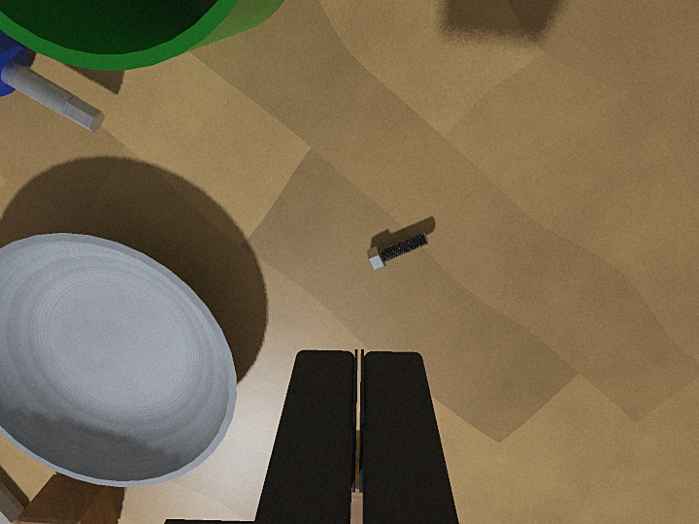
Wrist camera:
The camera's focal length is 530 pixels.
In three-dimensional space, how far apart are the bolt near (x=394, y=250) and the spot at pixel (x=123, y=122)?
10.8 cm

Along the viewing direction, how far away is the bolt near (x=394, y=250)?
19.3 cm

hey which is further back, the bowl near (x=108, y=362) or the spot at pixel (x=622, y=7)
The bowl near (x=108, y=362)

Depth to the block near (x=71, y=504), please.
23.6 cm

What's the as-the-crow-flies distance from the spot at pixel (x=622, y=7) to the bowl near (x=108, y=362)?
22.9 cm

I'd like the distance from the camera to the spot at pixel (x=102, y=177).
20.0 cm

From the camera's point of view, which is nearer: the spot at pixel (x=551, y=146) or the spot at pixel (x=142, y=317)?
The spot at pixel (x=551, y=146)

